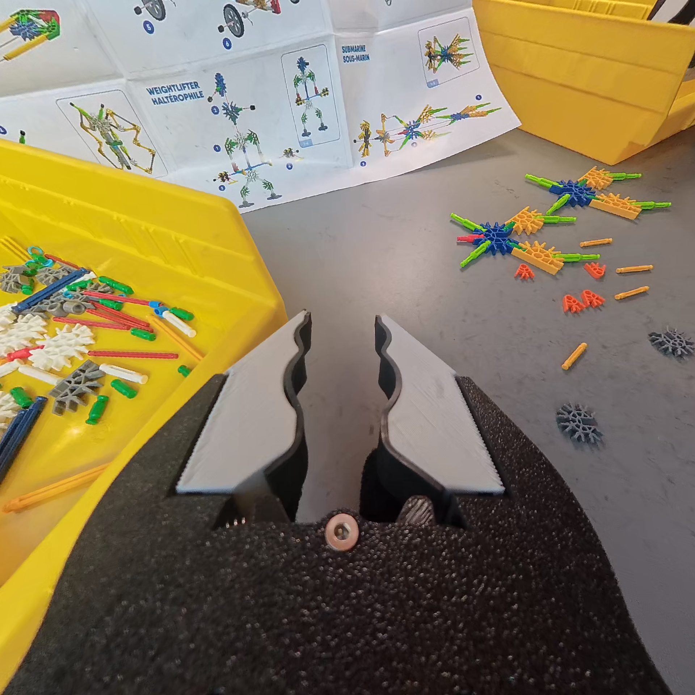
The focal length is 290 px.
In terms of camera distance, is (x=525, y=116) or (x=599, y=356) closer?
(x=599, y=356)

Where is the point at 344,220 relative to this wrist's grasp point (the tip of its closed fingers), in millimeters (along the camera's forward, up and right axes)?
(135, 111, -3)

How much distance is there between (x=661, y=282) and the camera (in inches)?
8.67

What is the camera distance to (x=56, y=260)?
262 mm

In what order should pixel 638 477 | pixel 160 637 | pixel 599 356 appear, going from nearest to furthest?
1. pixel 160 637
2. pixel 638 477
3. pixel 599 356

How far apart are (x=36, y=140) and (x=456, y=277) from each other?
38.8cm

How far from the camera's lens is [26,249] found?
0.267 m

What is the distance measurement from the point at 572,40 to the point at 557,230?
0.639 ft

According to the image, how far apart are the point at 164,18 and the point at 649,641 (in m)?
0.468

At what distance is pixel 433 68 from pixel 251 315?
0.373 meters

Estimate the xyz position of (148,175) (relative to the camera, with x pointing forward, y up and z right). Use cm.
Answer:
(30.2, 17.8, -20.5)

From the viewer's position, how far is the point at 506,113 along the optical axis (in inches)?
12.92

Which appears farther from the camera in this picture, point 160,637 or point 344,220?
point 344,220

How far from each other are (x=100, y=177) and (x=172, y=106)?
0.576 ft

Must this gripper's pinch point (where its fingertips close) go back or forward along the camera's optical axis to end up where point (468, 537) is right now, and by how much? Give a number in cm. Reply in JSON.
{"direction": "back", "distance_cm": 10.0}

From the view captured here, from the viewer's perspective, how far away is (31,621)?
0.095 meters

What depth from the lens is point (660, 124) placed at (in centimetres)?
26.4

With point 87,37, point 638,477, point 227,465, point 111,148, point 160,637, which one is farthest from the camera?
point 111,148

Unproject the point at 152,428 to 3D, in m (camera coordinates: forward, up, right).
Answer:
(0.127, -0.035, -0.085)

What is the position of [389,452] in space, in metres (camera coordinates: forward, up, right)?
(0.071, -0.026, 0.010)

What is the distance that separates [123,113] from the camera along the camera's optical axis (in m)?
0.261

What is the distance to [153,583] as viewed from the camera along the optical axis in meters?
0.046

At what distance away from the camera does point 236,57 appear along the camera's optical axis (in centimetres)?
25.6

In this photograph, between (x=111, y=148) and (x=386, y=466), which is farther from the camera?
(x=111, y=148)

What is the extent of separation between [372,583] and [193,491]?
41 millimetres

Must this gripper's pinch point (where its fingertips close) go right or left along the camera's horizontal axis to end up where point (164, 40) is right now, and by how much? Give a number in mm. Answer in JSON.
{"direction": "left", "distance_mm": 146}

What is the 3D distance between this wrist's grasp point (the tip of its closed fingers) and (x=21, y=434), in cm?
20.2
